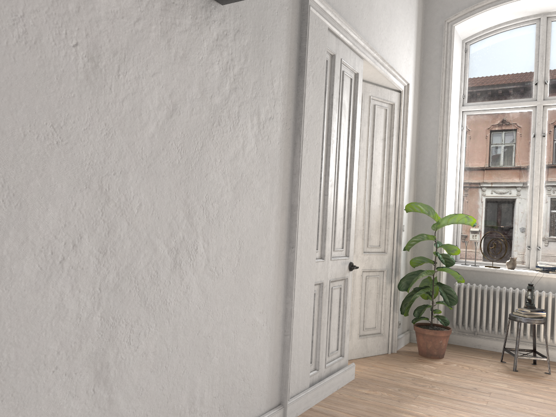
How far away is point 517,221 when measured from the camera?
5653 mm

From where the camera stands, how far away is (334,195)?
12.6 feet

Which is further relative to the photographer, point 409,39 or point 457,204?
point 457,204

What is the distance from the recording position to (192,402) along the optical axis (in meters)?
2.42

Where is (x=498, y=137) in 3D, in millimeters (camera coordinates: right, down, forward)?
(2653, -910, 5802)

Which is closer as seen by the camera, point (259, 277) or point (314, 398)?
point (259, 277)

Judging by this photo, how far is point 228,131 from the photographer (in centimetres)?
260

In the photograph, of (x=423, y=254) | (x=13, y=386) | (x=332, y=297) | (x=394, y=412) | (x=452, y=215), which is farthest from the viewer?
(x=423, y=254)

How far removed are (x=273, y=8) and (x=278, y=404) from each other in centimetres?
251

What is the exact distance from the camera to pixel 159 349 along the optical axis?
7.27 feet

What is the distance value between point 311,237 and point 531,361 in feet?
10.7

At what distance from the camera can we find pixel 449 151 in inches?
221

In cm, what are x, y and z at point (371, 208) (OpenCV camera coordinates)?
(97, -5, 498)

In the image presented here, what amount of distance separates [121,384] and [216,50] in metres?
1.66

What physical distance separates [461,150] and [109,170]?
5.06 m

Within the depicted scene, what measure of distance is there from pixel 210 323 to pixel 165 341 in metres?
0.33

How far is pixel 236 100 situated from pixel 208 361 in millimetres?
1410

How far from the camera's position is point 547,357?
471 cm

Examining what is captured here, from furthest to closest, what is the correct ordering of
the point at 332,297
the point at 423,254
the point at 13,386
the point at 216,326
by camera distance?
the point at 423,254 → the point at 332,297 → the point at 216,326 → the point at 13,386

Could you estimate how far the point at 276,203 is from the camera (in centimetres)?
305

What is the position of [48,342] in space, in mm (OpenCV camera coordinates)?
(-828, 469, 1734)

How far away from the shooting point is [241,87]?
8.80ft
